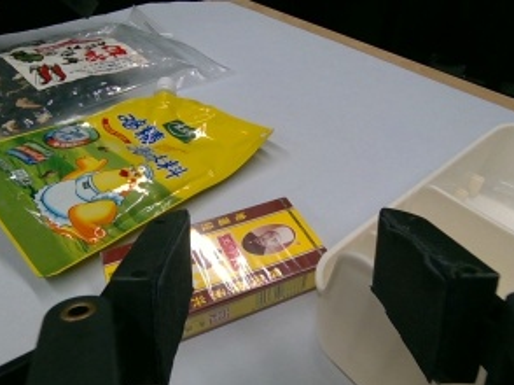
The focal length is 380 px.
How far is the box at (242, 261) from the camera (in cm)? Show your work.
Real span: about 6.1 cm
Endpoints: (224, 215), (260, 308)
Span in the image = sqrt((260 - 224)^2 + (308 - 215)^2) = 100 px
Depth = focal length * real span / span in the image = 380 * 6.1 / 100 = 23.2 cm
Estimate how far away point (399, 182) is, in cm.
30.2
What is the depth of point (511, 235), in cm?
17.7
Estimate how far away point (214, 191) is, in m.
0.290
